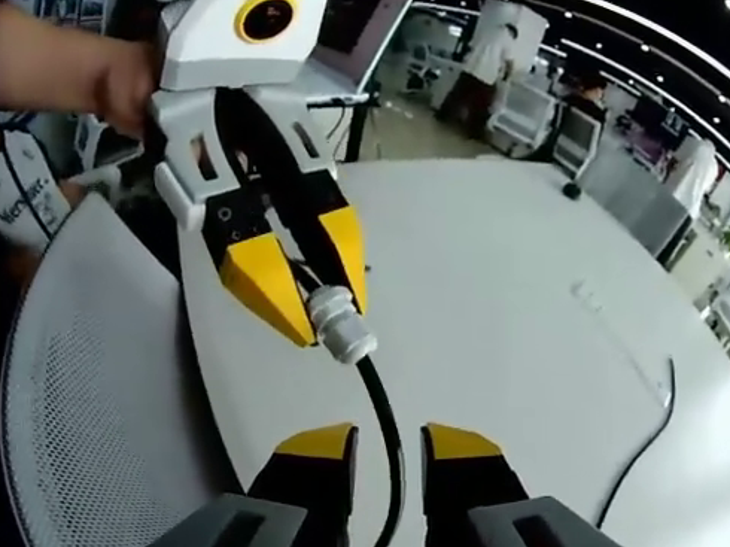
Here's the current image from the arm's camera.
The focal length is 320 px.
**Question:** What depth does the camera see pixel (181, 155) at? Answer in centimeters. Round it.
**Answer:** Maybe 11 cm.

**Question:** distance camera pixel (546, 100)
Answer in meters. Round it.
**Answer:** It's roughly 1.96 m from the lens.

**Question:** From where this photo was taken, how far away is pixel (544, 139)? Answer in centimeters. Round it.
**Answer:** About 219 cm.

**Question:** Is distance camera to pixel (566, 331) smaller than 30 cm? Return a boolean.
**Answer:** False

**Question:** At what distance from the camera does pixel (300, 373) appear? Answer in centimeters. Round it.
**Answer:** About 30 cm from the camera.

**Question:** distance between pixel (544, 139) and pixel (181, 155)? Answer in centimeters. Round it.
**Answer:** Around 283 cm.

